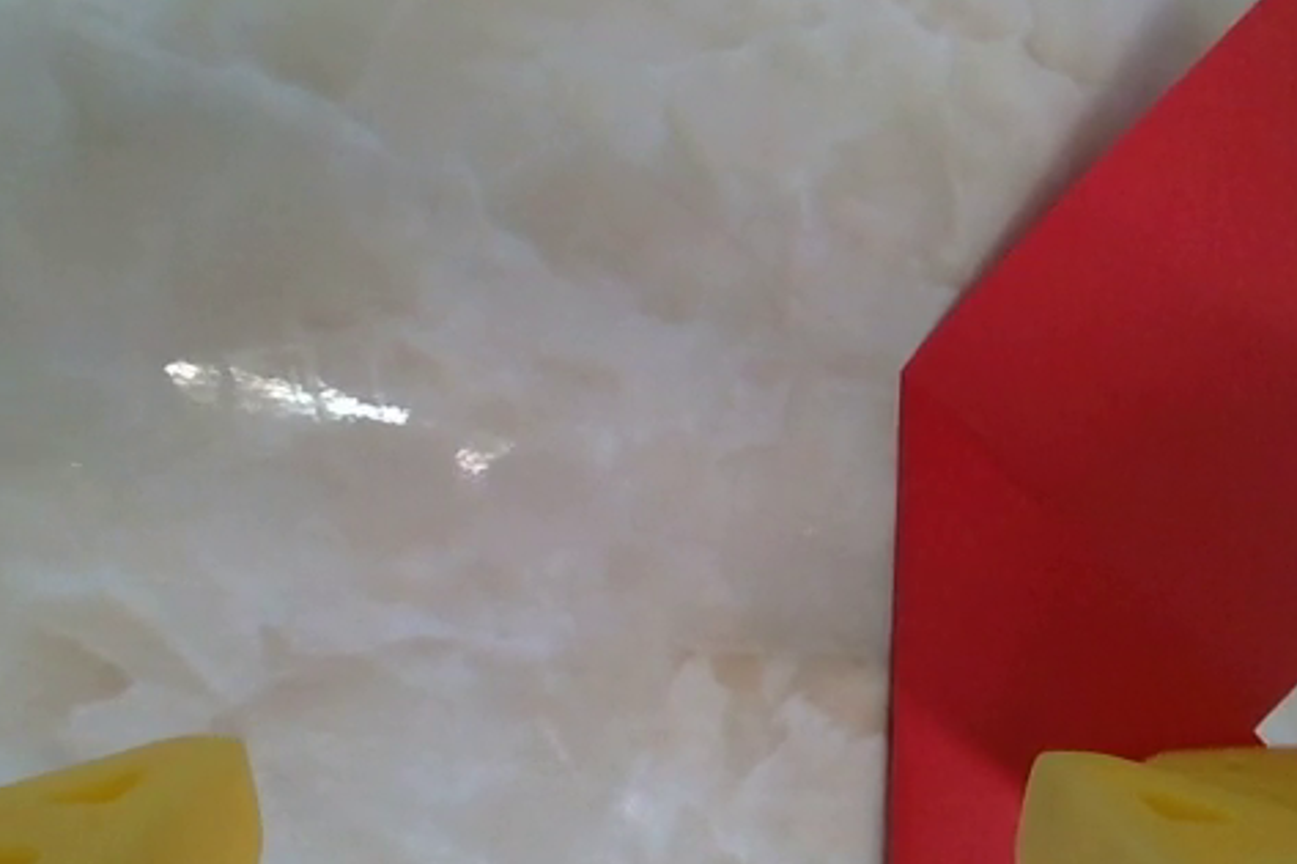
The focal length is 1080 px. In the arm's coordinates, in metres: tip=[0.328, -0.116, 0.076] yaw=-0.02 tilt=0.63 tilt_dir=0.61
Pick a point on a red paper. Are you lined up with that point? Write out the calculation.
Red paper: at (1235, 385)
Spot straight below the gripper: (410, 611)
Gap right in the picture ~ 0.130 m
Gap up in the picture ~ 0.030 m
Picture right, in the arm's axes = (cos(yaw), sin(yaw)) = (cos(-0.02), sin(-0.02)) = (1.000, -0.020)
Picture up, in the arm's axes = (-sin(yaw), cos(yaw)) = (0.020, 1.000)
Move = gap right * picture right + gap up * picture up = 0.130 * (1.000, -0.020) + 0.030 * (0.020, 1.000) = (0.131, 0.027) m
Target = tip + move = (0.328, -0.116) + (0.131, 0.027) = (0.459, -0.089) m
Distance to move = sqrt(0.131**2 + 0.027**2) = 0.134 m
Lined up (within 0.02 m)? 0.134 >= 0.02, so no
